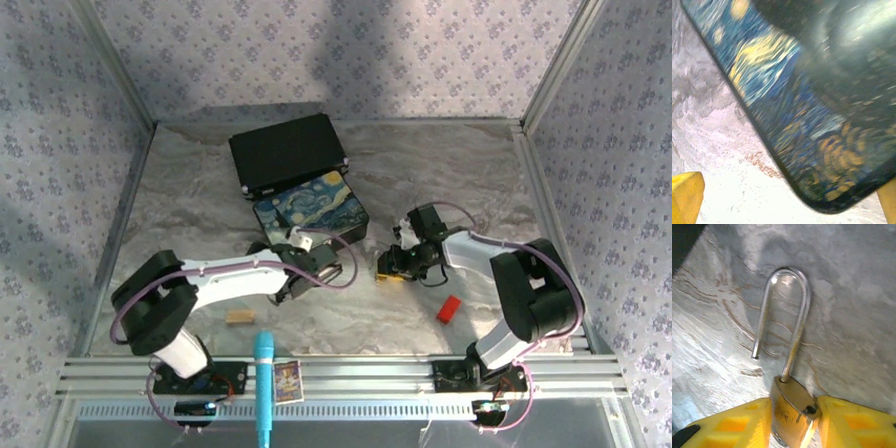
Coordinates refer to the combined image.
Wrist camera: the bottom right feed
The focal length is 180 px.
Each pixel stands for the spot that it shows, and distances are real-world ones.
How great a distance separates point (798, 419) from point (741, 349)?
0.062m

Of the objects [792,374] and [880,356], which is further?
[792,374]

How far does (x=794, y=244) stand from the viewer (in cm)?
7.6

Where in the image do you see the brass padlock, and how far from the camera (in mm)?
(790, 410), 83 mm

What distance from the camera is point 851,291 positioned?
0.066 metres

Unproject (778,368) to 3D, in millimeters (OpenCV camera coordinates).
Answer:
(-3, 19, 105)

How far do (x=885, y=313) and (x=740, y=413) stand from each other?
67mm

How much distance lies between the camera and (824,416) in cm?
7.6

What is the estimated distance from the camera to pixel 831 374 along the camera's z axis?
83mm

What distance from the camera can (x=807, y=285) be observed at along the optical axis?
78 mm

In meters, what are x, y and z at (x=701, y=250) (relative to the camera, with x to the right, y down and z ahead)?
(-0.053, -0.055, 0.120)

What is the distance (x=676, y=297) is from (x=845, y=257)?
6.05 inches

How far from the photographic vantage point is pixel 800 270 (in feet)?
0.256

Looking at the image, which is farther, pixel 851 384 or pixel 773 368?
pixel 773 368

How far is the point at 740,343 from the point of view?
0.122 m

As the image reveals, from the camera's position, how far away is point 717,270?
11.5 centimetres

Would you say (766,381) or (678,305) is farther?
(678,305)
